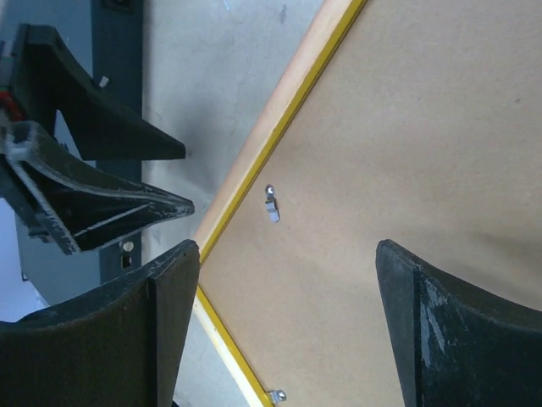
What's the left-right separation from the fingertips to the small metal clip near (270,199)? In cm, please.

Left: 1.2 cm.

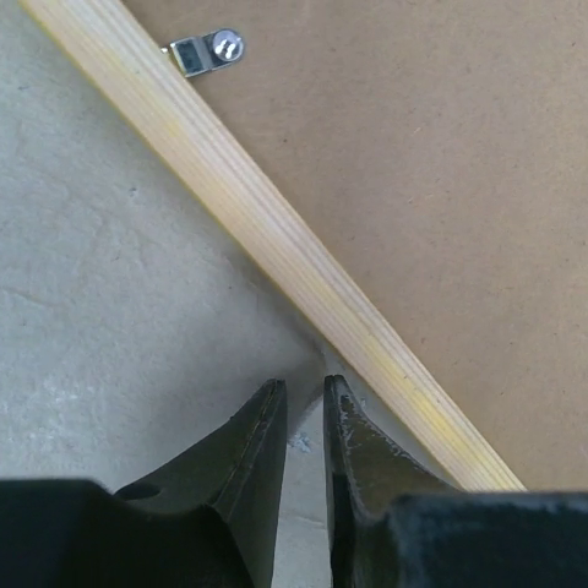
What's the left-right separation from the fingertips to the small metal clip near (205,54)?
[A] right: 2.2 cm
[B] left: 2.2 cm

[B]

